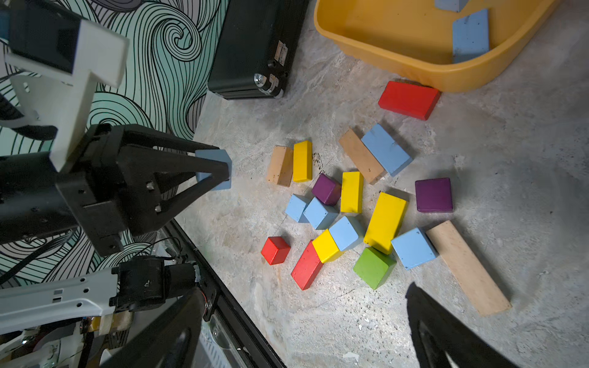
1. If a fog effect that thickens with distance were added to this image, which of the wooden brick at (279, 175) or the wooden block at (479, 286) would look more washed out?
the wooden brick
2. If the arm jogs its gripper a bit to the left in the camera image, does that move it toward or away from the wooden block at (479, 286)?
away from
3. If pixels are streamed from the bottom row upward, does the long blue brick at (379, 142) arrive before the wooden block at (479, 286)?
no
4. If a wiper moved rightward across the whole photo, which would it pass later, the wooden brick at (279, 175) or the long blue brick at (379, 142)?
the long blue brick
